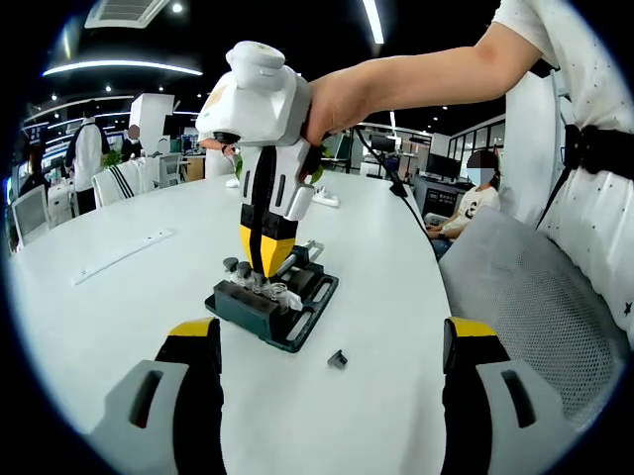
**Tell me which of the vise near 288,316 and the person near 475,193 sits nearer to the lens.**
vise

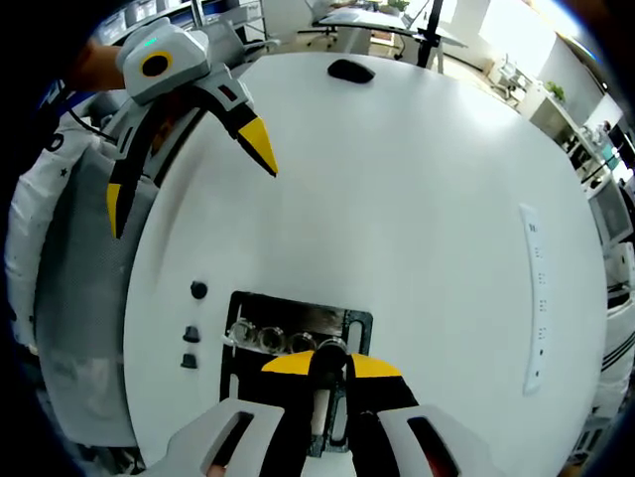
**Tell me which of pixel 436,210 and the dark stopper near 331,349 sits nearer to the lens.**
dark stopper near 331,349

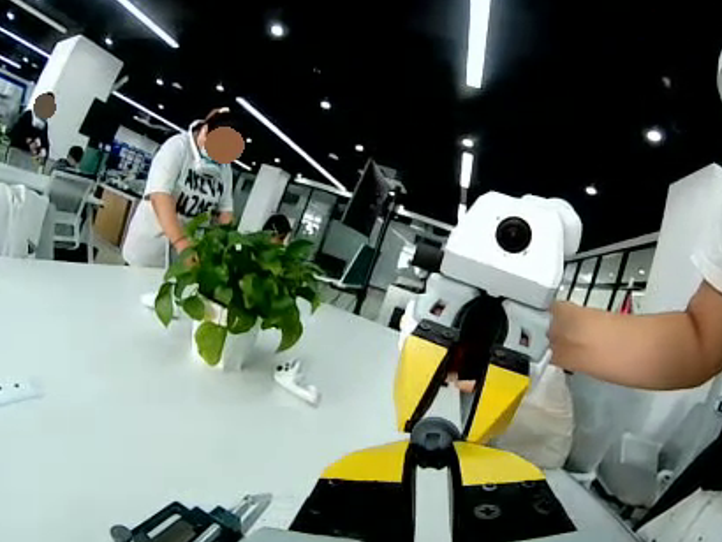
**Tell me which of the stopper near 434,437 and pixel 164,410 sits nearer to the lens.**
stopper near 434,437

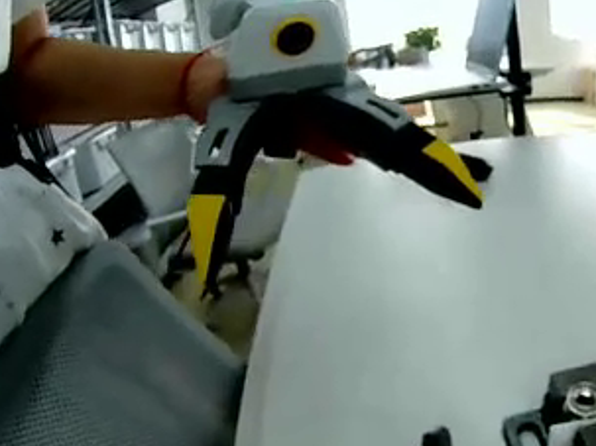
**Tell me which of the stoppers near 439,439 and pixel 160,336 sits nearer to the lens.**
stoppers near 439,439

